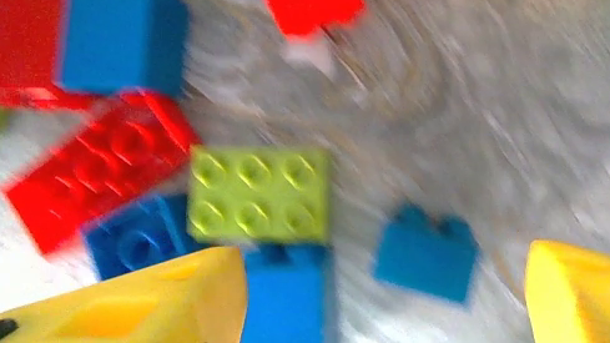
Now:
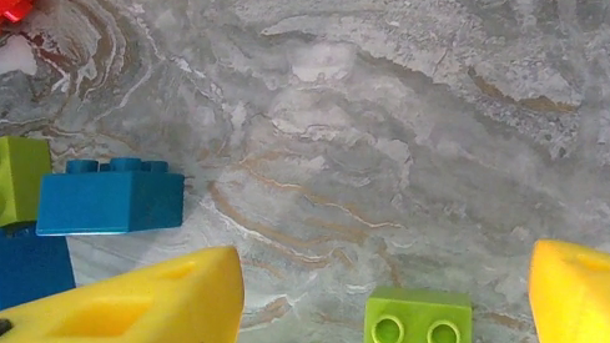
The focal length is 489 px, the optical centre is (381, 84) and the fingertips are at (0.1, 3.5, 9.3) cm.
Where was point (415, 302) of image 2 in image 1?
out of view
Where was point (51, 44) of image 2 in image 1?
[352, 48]
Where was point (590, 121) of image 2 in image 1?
out of view
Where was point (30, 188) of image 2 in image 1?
[327, 206]
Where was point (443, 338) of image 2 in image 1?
out of view
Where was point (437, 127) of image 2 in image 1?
out of view
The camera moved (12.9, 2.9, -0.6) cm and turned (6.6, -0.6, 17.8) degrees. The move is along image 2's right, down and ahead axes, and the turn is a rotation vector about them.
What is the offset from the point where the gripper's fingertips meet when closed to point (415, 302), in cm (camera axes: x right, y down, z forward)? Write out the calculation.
Same point in image 1: out of view, so can't triangulate
Estimated depth ≈ 14.4 cm
Right of the camera = (x - centre x) * depth / focal length = (415 - 381) * 14.4 / 489 = 1.0 cm
Down from the camera = (y - centre y) * depth / focal length = (302 - 84) * 14.4 / 489 = 6.4 cm
Offset = (right, down, depth) - fingertips = (1.0, 6.4, 14.4) - (0.1, 3.5, 9.3) = (0.9, 2.9, 5.1) cm
Is that point where the fingertips would close? no
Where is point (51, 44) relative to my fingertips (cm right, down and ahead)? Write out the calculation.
Same point in image 1: (352, 48)
Lens distortion: small
With the camera's turn undone = (352, 48) rotated by (-6.6, 0.6, -17.8) degrees = (356, 113)
Disparity in x = 356 - 51 = 305 px
Pixels from centre = 356 - 381 = -25 px
Depth = (focal length * move right - pixels from centre * move ahead) / disparity = (489 * 12.9 - (-25) * (-0.6)) / 305 = (6308.1 - 15) / 305 = 6293.1 / 305 = 20.6 cm
Right of the camera = (x - centre x) * depth / focal length = (51 - 381) * 20.6 / 489 = -13.9 cm
Down from the camera = (y - centre y) * depth / focal length = (44 - 84) * 20.6 / 489 = -1.7 cm
Offset = (right, down, depth) - fingertips = (-13.9, -1.7, 20.6) - (0.1, 3.5, 9.3) = (-14.0, -5.2, 11.3) cm
Is that point where the fingertips would close? no
